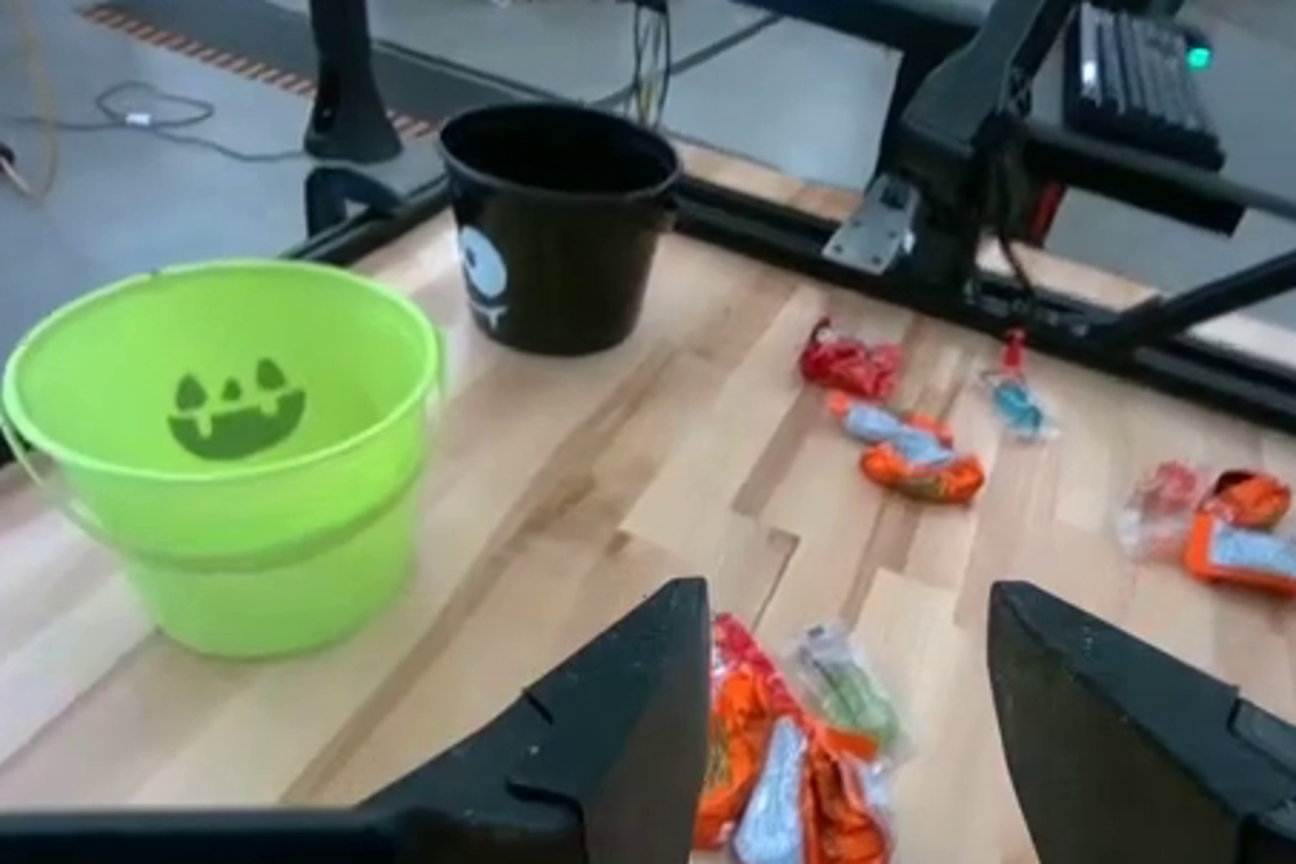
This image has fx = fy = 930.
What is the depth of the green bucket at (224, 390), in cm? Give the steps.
Real size: about 16.2 cm
Edges: (177, 639), (237, 261)
Size in the image = sqrt((237 - 177)^2 + (639 - 261)^2) = 383 px
Distance = focal length * real size / size in the image = 930 * 16.2 / 383 = 39.3 cm
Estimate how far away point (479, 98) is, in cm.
304.0
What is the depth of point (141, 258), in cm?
205.6
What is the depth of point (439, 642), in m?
0.408
